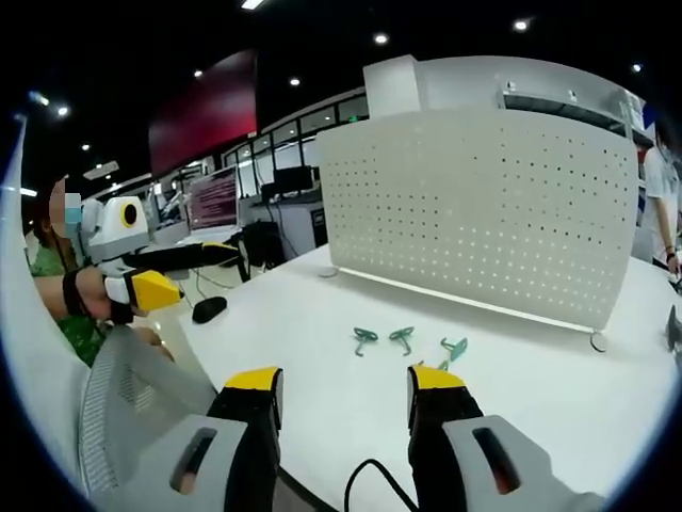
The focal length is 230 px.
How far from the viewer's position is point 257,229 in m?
2.541

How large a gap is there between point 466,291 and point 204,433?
1.522ft

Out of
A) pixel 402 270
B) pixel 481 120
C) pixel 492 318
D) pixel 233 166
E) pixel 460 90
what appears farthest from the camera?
pixel 460 90

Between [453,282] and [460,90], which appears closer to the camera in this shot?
[453,282]

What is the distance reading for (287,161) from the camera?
4655mm

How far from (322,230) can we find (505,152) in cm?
226.6

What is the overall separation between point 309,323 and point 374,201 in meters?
0.288

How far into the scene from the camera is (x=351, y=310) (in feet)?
1.464

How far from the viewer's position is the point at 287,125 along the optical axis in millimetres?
4239

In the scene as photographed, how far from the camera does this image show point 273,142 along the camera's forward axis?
4668mm

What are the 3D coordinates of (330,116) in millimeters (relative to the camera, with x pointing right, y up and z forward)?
(-258, 2730, 3545)

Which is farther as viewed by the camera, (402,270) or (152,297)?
(402,270)

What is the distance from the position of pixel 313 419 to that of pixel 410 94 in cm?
291.8

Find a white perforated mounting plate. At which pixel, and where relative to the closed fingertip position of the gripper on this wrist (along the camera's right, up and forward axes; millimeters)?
(480, 213), offset (226, 143, 210)

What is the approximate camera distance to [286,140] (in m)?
4.419

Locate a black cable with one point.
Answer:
(374, 462)

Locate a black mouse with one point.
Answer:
(207, 310)

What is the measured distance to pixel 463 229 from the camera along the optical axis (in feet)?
1.214

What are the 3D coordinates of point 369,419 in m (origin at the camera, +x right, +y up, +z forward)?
(0.029, -0.187, 0.223)

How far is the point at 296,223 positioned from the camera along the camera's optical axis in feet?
7.907
